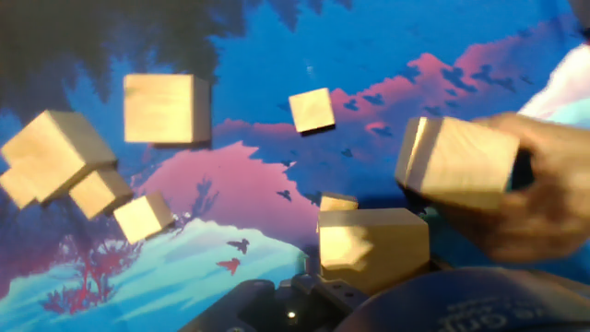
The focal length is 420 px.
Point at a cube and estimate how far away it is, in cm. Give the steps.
Location: (167, 98)
Edge pixels: (124, 108), (209, 108)
Span in pixels = 209 - 124 = 85 px
Actual span ~ 6.5 cm
Distance from the camera = focal length * actual span / span in pixels = 420 * 6.5 / 85 = 32.1 cm
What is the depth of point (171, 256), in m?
0.371
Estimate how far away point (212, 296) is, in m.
0.373
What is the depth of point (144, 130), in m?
0.313
